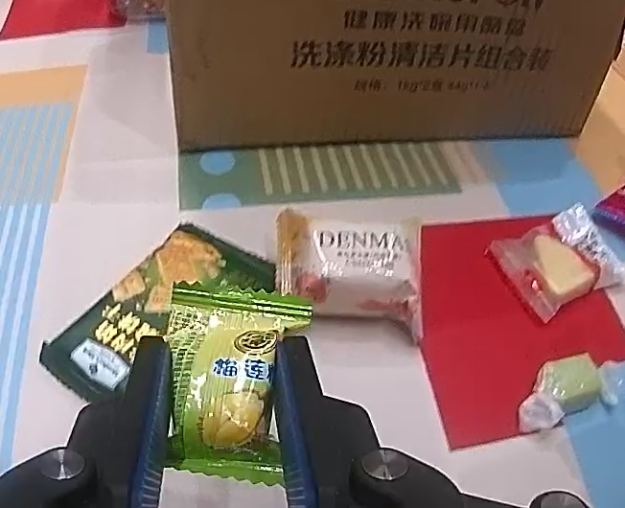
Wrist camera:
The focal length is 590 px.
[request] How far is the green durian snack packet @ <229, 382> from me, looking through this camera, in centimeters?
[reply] Approximately 11.5 centimeters.
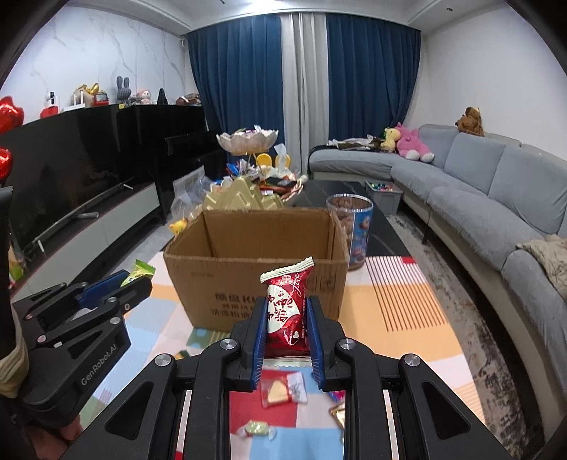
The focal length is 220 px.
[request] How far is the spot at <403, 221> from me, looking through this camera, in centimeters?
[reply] Approximately 155.0 centimeters.
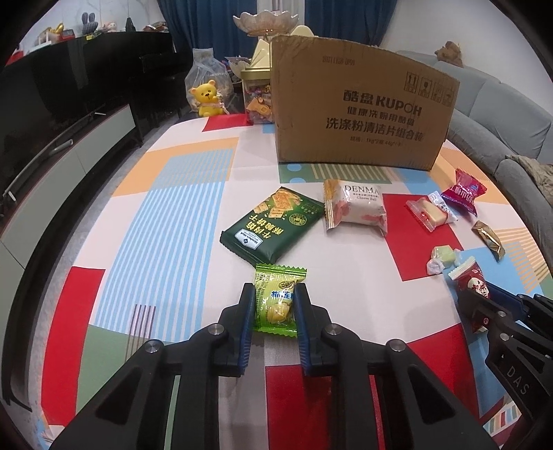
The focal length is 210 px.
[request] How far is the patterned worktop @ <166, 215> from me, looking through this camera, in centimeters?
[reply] Approximately 19.3 centimeters.
